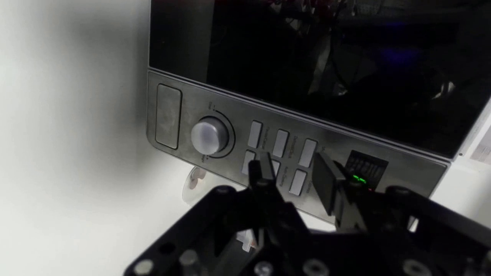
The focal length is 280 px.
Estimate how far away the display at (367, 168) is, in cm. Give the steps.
Physical size ≈ 2.5 cm
Edges: (348, 159), (382, 176)
Size in the image = √((382 - 348)² + (176 - 159)²) = 38 px
Depth = focal length · physical size / size in the image = 280 · 2.5 / 38 = 18.4 cm
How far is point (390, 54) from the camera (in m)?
0.165
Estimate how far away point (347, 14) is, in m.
0.168
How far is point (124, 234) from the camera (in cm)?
32.2
